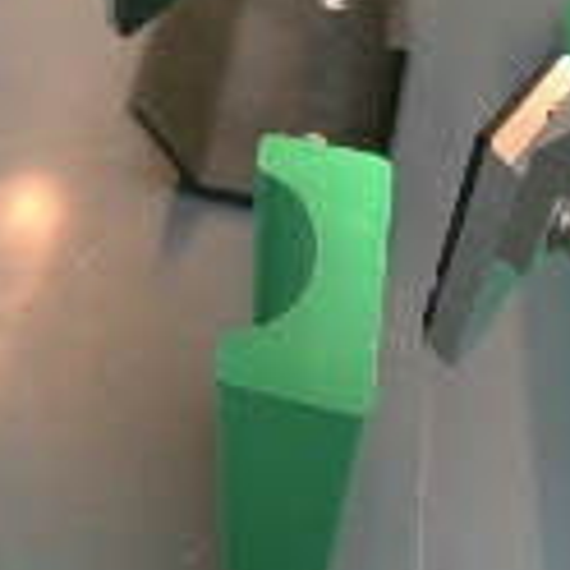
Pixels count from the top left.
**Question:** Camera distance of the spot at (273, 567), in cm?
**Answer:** Around 22.6 cm

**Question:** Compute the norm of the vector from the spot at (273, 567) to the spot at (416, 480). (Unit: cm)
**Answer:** Around 6.3 cm

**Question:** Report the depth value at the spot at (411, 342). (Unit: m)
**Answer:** Around 0.287 m

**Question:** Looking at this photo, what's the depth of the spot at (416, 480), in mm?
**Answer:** Around 262 mm

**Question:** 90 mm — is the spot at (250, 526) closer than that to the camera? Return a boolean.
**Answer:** False

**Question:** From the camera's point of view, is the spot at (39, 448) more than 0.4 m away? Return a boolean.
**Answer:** False

